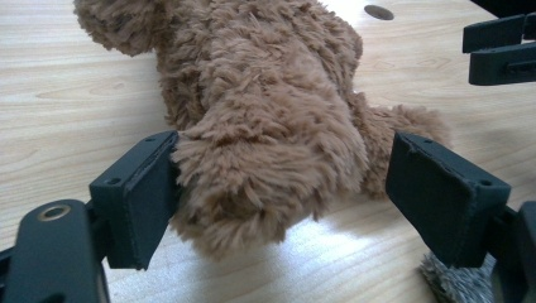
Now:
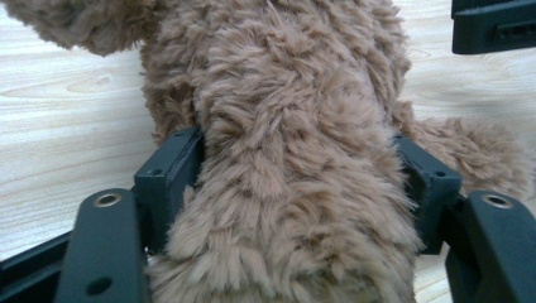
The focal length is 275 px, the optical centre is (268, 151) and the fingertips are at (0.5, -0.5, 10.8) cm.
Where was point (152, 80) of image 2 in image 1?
[168, 71]
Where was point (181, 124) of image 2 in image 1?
[189, 102]
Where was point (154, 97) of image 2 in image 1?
[170, 84]
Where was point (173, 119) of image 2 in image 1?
[183, 101]
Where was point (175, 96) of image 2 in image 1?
[185, 82]
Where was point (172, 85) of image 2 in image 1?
[184, 73]
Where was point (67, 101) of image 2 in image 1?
[90, 101]
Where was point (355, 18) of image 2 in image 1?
[311, 27]
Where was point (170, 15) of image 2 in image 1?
[182, 27]
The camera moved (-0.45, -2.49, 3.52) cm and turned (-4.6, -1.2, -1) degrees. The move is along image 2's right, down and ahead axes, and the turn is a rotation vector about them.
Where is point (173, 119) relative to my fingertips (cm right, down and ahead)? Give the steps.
In image 1: (183, 101)
Lens distortion: small
With the camera's turn undone = (183, 101) rotated by (4.6, 1.2, 1) degrees = (189, 77)
Parallax in y = 77 - 119 = -42 px
Pixels from centre = 77 - 151 = -74 px
Depth = (focal length × move down - pixels from centre × move ahead) / parallax = (275 × (-2.49) - (-74) × 3.52) / (-42) = (-684.75 - (-260.48)) / (-42) = -424.27 / (-42) = 10.1 cm
Right of the camera = (x - centre x) × depth / focal length = (173 - 268) × 10.1 / 275 = -3.5 cm
Down from the camera = (y - centre y) × depth / focal length = (119 - 151) × 10.1 / 275 = -1.2 cm
From the fingertips = (right, down, depth) - fingertips = (-3.5, -1.2, 10.1) - (0.5, -0.5, 10.8) = (-4.0, -0.7, -0.7) cm
Between the fingers? maybe
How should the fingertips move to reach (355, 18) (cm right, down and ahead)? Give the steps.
In image 1: (311, 27)
Lens distortion: small
With the camera's turn undone = (311, 27) rotated by (4.6, 1.2, 1) degrees = (321, 0)
Parallax in x = 321 - 355 = -34 px
Pixels from centre = 321 - 268 = 53 px
Depth = (focal length × move right - pixels from centre × move ahead) / parallax = (275 × (-0.45) - 53 × 3.52) / (-34) = (-123.75 - 186.56) / (-34) = -310.31 / (-34) = 9.1 cm
Right of the camera = (x - centre x) × depth / focal length = (355 - 268) × 9.1 / 275 = 2.9 cm
Down from the camera = (y - centre y) × depth / focal length = (18 - 151) × 9.1 / 275 = -4.4 cm
From the fingertips = (right, down, depth) - fingertips = (2.9, -4.4, 9.1) - (0.5, -0.5, 10.8) = (2.4, -3.9, -1.7) cm
Between the fingers? no
